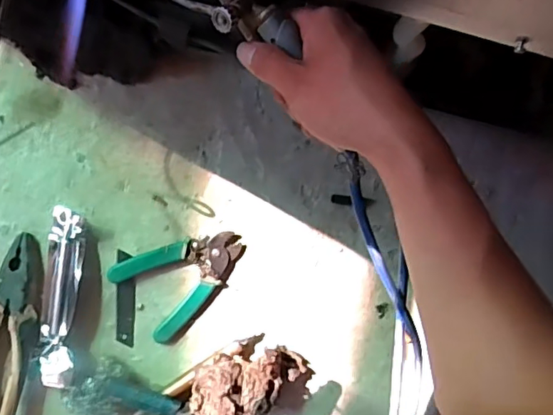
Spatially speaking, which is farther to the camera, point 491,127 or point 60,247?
point 491,127

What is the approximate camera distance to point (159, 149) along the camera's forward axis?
0.56 m

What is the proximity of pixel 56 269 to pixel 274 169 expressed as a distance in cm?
24.6

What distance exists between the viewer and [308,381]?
23.03 inches

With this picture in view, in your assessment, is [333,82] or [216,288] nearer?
[333,82]

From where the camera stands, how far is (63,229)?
0.53 meters

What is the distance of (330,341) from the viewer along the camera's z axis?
1.923ft

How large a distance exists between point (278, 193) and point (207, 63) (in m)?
0.16

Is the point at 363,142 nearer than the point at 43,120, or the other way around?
the point at 363,142

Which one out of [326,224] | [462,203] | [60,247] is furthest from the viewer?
[326,224]

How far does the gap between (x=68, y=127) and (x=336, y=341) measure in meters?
0.36

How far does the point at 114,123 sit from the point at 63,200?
3.72 inches

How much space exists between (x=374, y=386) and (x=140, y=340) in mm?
261

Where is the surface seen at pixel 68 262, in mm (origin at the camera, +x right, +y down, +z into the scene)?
(-205, 54, 526)

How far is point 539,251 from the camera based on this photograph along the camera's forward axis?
2.021 feet

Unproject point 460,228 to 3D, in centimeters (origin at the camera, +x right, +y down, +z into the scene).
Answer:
(11.0, 1.3, 31.7)

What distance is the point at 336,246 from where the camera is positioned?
0.59 meters

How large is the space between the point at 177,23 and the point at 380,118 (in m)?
0.28

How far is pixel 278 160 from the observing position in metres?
0.58

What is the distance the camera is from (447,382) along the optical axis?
35.2cm

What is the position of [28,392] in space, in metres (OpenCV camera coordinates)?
(-0.253, 0.189, 0.545)

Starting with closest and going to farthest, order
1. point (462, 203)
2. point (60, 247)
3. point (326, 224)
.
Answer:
point (462, 203) < point (60, 247) < point (326, 224)

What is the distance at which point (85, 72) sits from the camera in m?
0.55
